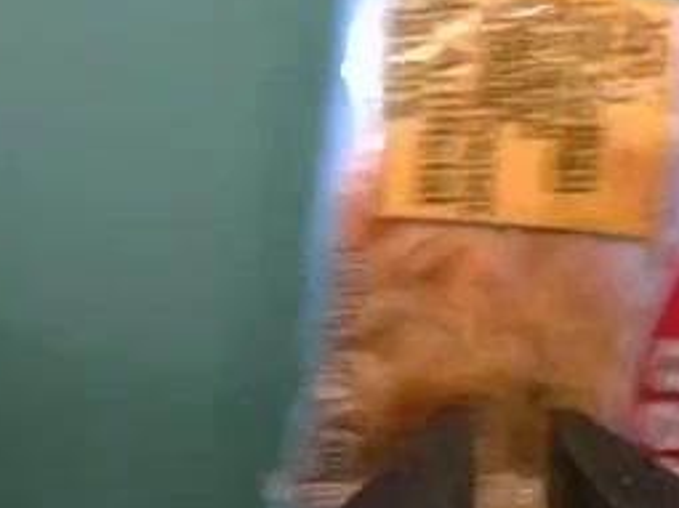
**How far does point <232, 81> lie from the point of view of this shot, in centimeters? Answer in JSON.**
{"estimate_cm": 14.3}

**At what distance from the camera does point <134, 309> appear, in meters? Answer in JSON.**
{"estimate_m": 0.138}

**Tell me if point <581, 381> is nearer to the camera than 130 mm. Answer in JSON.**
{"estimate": true}

